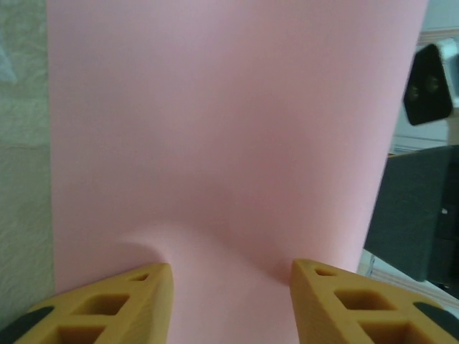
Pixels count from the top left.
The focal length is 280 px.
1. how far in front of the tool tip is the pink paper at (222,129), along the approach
2 cm
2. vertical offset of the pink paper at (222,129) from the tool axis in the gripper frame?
4 cm up
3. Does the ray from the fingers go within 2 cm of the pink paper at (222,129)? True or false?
false
